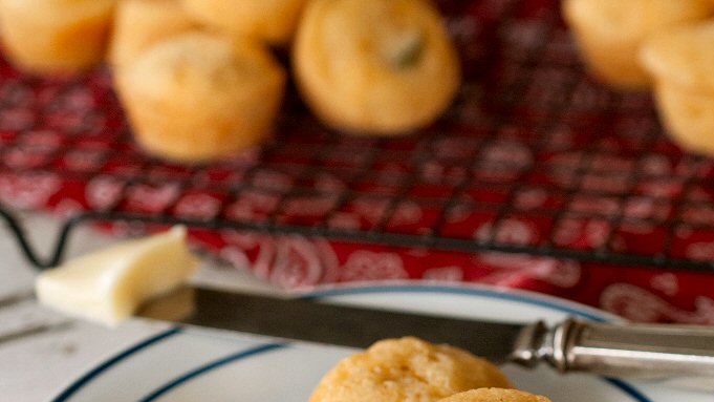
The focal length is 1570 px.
> What is the true length of the pat of butter, not its size in pixels? Use a full sentence.
End to end, the pat of butter spans about 0.041 meters.
> What length does the golden brown muffin top seen at column 202, row 66 have? Use a full sentence.
The length of the golden brown muffin top seen at column 202, row 66 is about 0.047 meters.
> Compare the silver knife blade seen at column 324, row 321 with the golden brown muffin top seen at column 202, row 66: which one is closer to the camera? Use a full sentence.
Comparing how far the silver knife blade seen at column 324, row 321 and the golden brown muffin top seen at column 202, row 66 are from the camera, the nearer is the silver knife blade.
